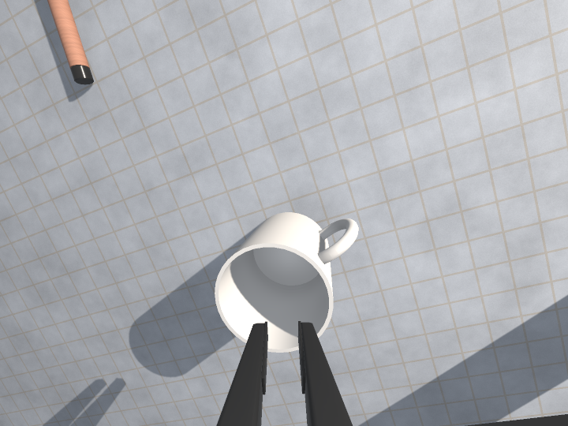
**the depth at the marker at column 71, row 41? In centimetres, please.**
26.1

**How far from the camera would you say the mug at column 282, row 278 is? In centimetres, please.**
29.6

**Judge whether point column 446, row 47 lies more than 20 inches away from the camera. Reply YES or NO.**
NO.

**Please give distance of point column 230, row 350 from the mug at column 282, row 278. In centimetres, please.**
13.1

